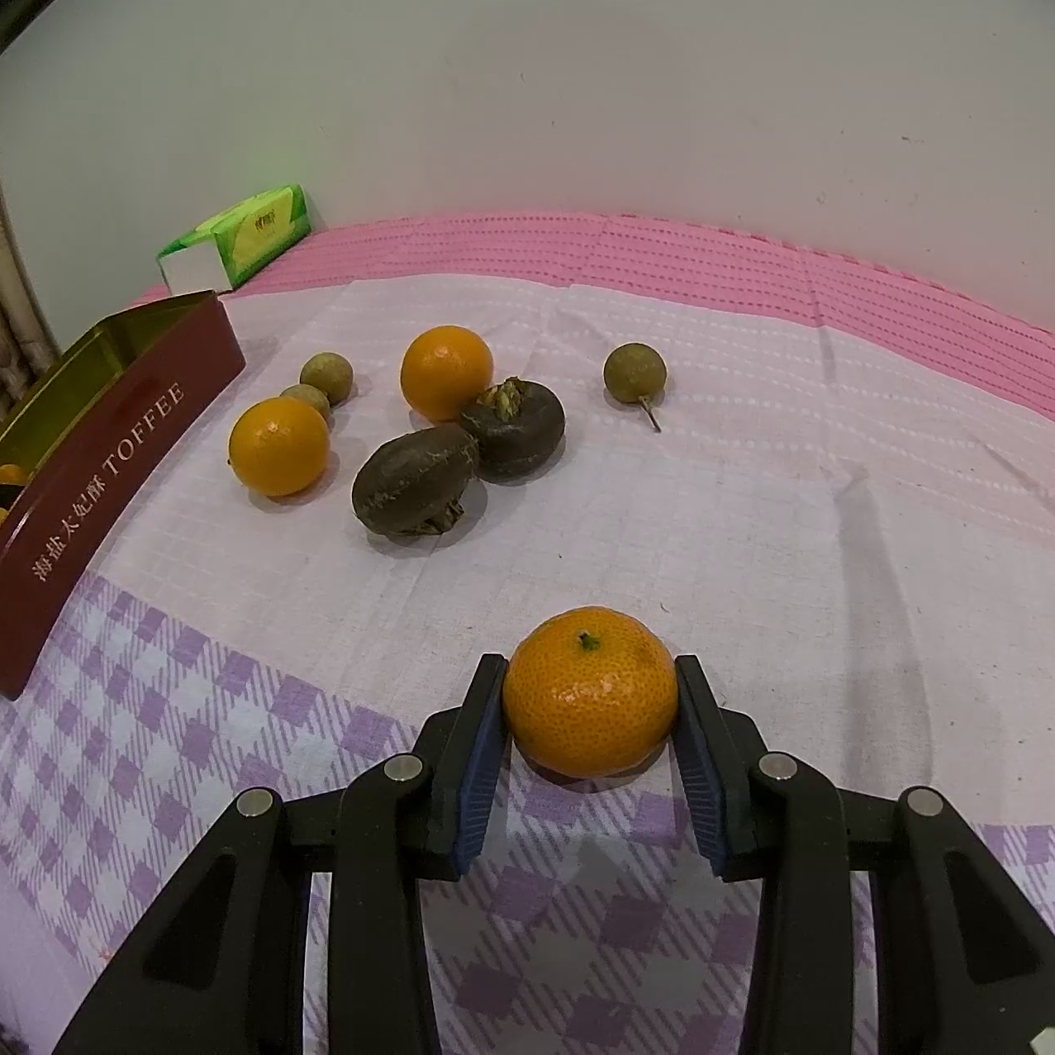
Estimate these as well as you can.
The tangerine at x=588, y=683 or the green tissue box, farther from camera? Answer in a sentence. My answer is the green tissue box.
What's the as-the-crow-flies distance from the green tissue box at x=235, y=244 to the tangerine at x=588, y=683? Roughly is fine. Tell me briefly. About 18 inches.
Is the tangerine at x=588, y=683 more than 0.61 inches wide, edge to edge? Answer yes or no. Yes.
